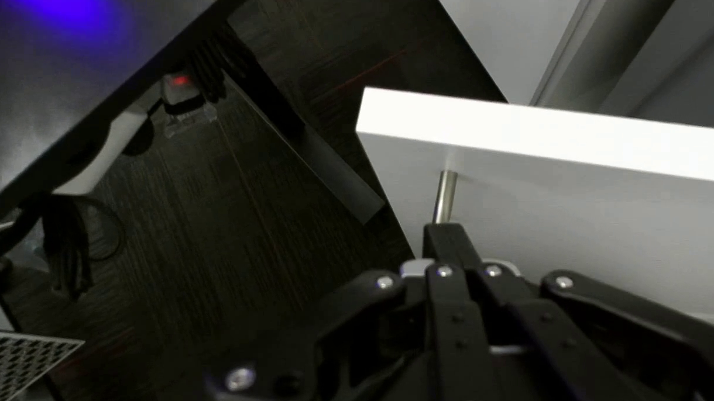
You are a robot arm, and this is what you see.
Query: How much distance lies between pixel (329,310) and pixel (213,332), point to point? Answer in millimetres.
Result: 1030mm.
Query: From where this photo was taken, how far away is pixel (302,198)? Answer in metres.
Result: 1.069m.
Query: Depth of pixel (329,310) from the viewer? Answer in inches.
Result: 4.2in.
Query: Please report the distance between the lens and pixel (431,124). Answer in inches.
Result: 6.6in.
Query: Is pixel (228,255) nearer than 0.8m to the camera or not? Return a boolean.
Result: False
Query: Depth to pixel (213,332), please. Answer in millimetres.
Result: 1035mm.
